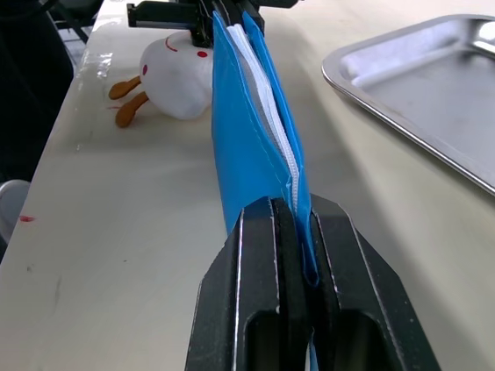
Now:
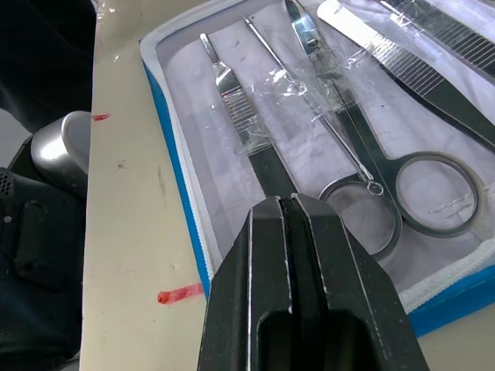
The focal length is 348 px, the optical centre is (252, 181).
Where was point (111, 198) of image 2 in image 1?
[11, 297]
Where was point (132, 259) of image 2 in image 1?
[9, 358]
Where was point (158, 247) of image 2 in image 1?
[36, 350]
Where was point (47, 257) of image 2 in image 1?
out of view
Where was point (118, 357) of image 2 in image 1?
out of view
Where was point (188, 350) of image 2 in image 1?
out of view
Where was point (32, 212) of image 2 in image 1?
out of view
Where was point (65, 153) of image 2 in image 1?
out of view
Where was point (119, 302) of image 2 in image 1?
out of view
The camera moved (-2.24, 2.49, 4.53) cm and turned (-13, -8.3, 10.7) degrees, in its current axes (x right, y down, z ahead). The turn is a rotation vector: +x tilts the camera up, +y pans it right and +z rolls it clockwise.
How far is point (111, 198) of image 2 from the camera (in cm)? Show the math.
Match in image 1: (11, 297)
Lens distortion: small
With the camera's turn undone = (11, 297) rotated by (13, 8.3, -10.7) degrees = (105, 241)
Disparity in y = 241 − 198 = 43 px
Pixels from centre = 241 − 181 = 60 px
Depth = (focal length × move down − pixels from centre × move ahead) ÷ disparity = (348 × 2.49 − 60 × 4.53) ÷ 43 = (866.52 − 271.8) ÷ 43 = 594.72 ÷ 43 = 13.8 cm
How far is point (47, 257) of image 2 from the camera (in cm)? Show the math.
Match in image 1: out of view, so can't triangulate
Depth by eye ≈ 23.3 cm
